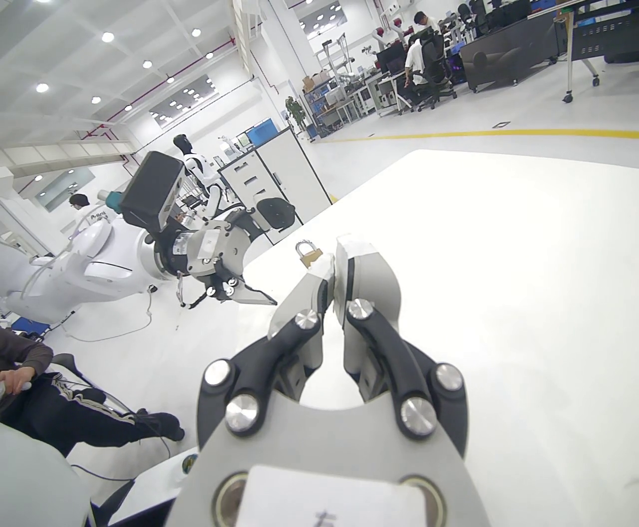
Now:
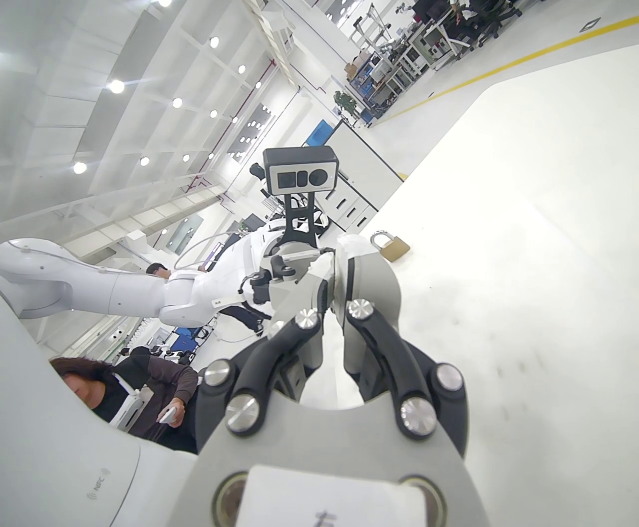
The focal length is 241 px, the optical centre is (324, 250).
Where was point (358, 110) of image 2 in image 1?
[306, 122]
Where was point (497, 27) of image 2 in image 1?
[435, 100]
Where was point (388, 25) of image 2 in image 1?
[352, 59]
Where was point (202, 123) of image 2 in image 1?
[130, 69]
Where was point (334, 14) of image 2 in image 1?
[307, 25]
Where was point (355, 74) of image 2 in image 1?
[311, 89]
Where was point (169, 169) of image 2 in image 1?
[70, 107]
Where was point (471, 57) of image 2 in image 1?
[410, 116]
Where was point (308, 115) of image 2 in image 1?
[254, 107]
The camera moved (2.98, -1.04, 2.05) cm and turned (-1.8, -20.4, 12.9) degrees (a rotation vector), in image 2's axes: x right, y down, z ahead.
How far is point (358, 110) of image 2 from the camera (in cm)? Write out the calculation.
Match in image 1: (306, 122)
Lens distortion: small
Without the rotation = (306, 122) rotated by (1.8, 20.4, -12.9) degrees = (363, 108)
Shift in x = 363 - 358 = 5 px, too small to triangulate
Depth by eye ~ 580.2 cm
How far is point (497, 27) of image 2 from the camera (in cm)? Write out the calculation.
Match in image 1: (435, 100)
Lens distortion: too large to triangulate
Depth by eye ~ 292.8 cm
